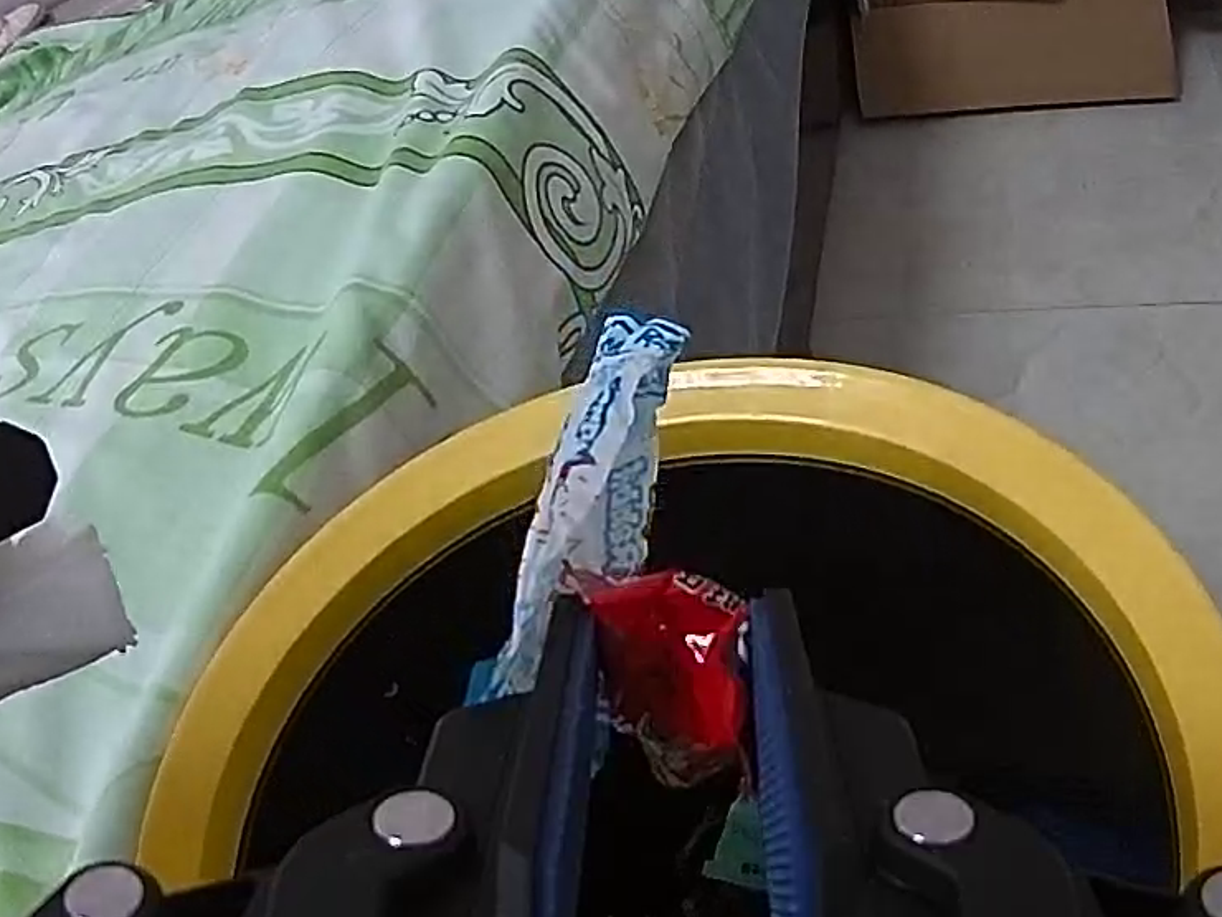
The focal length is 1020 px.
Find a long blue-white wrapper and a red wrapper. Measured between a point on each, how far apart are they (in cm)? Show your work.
Long blue-white wrapper: at (588, 527), depth: about 13.8 cm
Red wrapper: at (663, 631), depth: about 12.2 cm
Offset across the image: about 1.5 cm
Depth offset = 13.8 - 12.2 = 1.6 cm
Distance = sqrt(offset across the image^2 + depth offset^2) = sqrt(1.5^2 + 1.6^2) = 2.2 cm
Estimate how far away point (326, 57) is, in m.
0.563
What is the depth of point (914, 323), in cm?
105.9
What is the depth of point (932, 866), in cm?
7.3
